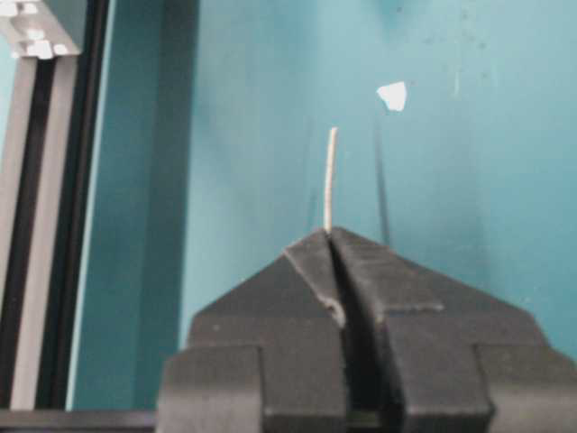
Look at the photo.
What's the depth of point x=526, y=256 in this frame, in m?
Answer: ~0.195m
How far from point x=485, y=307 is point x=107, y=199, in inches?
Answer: ~6.0in
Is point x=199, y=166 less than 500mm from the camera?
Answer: yes
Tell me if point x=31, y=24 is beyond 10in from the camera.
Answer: no
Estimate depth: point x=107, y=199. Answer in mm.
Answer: ~208mm
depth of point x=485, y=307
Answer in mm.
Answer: ~89mm
